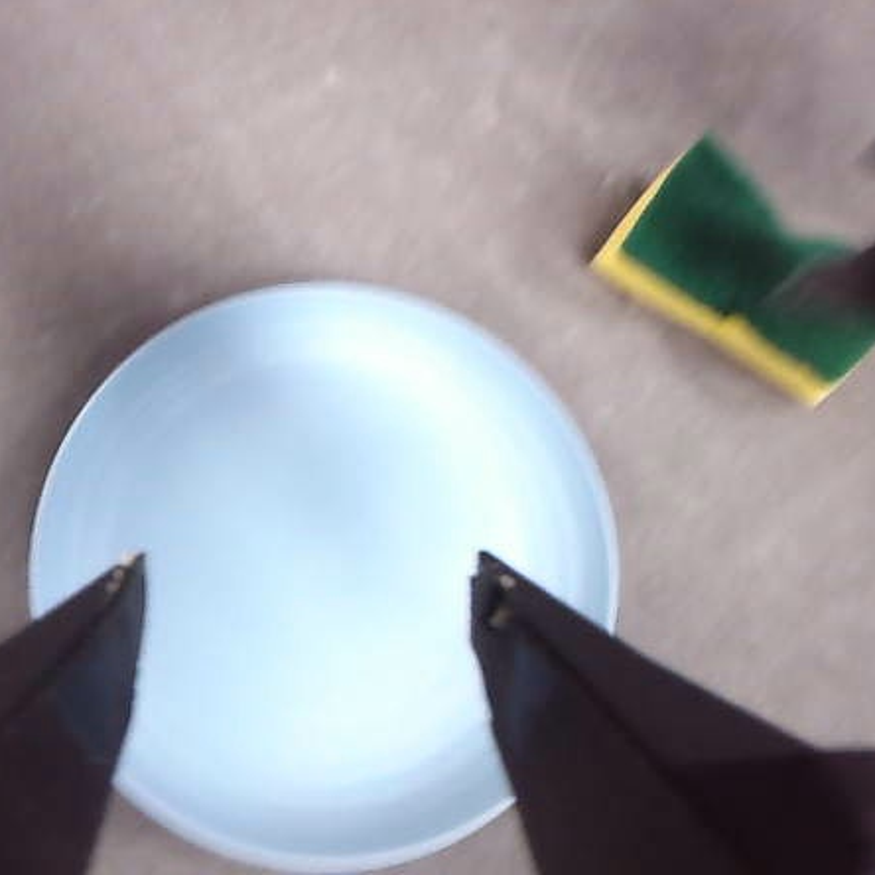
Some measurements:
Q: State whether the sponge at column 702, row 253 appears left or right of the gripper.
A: The answer is right.
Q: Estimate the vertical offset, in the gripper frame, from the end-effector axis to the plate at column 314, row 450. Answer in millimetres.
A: Go 66 millimetres down.
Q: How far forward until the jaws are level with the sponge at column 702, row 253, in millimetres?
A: Around 241 millimetres to go.
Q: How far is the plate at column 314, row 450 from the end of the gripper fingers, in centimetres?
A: Roughly 21.1 centimetres.
